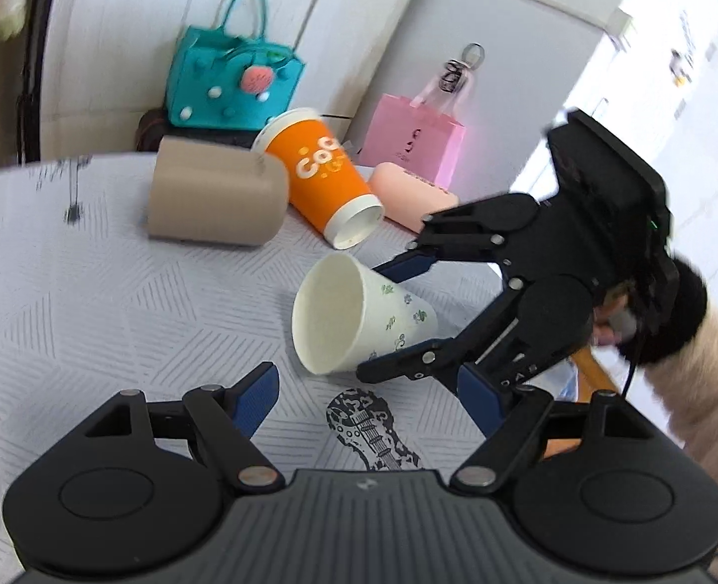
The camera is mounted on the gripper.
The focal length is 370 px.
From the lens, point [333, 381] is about 23.8 cm away.
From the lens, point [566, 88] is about 70.9 cm away.
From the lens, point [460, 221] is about 24.2 cm away.
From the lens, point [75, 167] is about 26.4 cm away.
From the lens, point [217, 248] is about 27.7 cm away.
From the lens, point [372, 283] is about 20.8 cm away.
